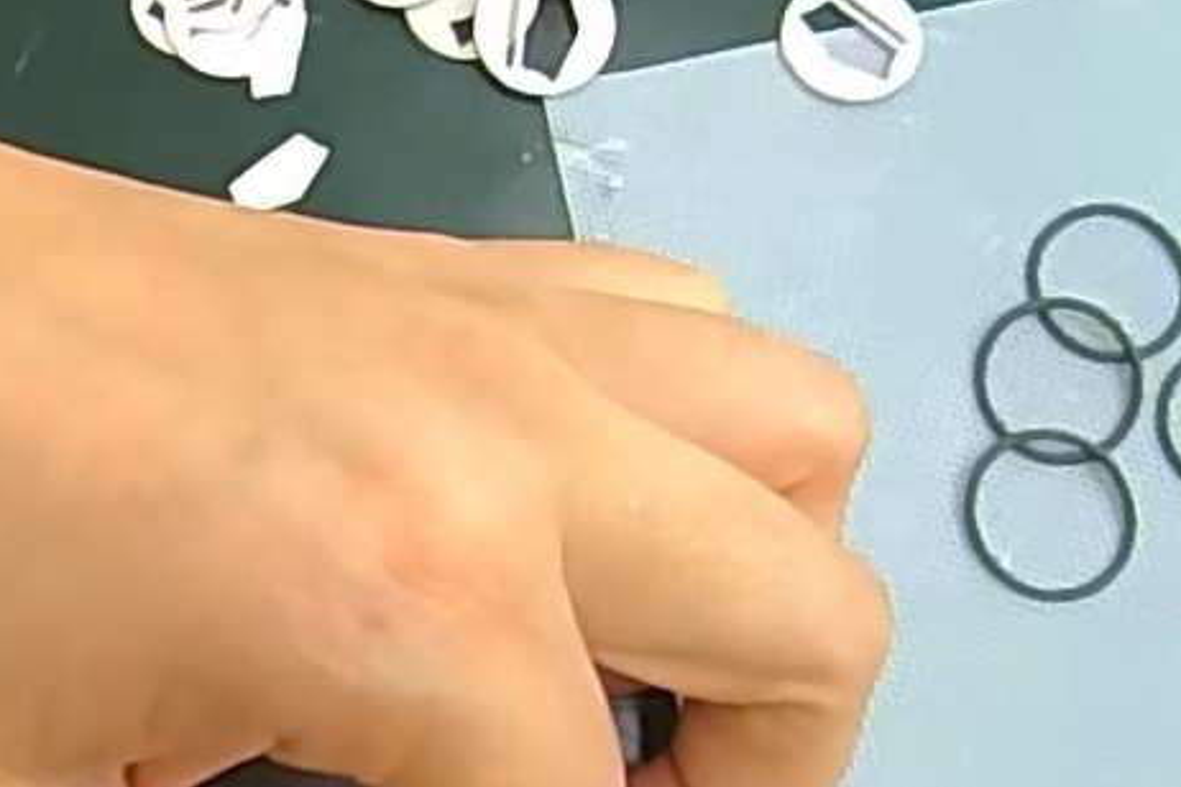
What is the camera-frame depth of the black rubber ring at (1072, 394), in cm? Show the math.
Edges: (969, 378), (1144, 378)
True size across the view: about 2.1 cm
Apparent size = 1144 - 969 = 175 px
Focal length: about 1640 px
Distance from the camera = focal length * true size / apparent size = 1640 * 2.1 / 175 = 19.7 cm
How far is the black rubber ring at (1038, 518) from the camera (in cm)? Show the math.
Edges: (959, 514), (1138, 514)
True size across the view: about 2.1 cm
Apparent size = 1138 - 959 = 179 px
Distance from the camera = focal length * true size / apparent size = 1640 * 2.1 / 179 = 19.2 cm
